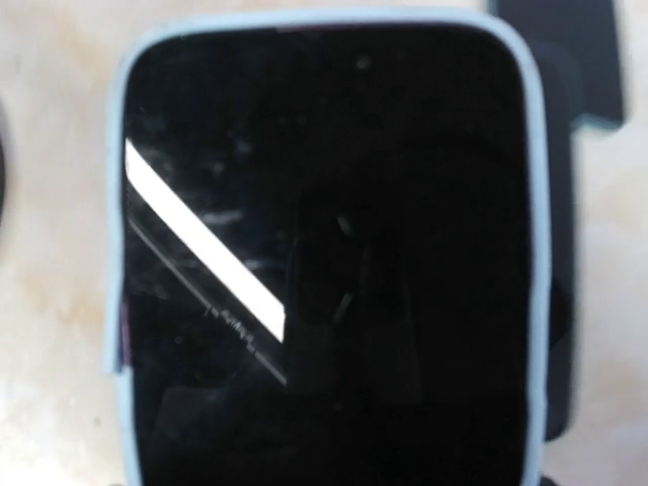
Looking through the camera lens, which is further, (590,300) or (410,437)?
(590,300)

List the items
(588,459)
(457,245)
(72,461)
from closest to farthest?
(457,245) → (72,461) → (588,459)

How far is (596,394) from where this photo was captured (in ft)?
0.610

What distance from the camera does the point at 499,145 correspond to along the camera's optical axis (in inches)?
3.11

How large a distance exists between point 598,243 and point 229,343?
17.4cm

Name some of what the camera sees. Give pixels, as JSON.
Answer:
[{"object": "light blue case", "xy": [538, 253]}]

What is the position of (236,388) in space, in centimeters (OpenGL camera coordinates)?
(-1.4, -2.4, -8.5)

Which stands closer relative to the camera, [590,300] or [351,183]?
[351,183]

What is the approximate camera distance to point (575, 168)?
0.193m

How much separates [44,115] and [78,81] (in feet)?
0.057

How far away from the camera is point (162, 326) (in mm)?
86

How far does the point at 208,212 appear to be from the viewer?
0.086 meters

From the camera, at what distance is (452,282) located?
7.9cm

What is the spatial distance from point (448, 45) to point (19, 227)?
0.477 feet

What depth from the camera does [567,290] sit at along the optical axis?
0.587 ft

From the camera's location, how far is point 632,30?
226mm

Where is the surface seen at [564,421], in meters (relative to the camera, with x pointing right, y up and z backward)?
(0.090, -0.065, -0.173)

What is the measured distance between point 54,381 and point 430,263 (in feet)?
0.428
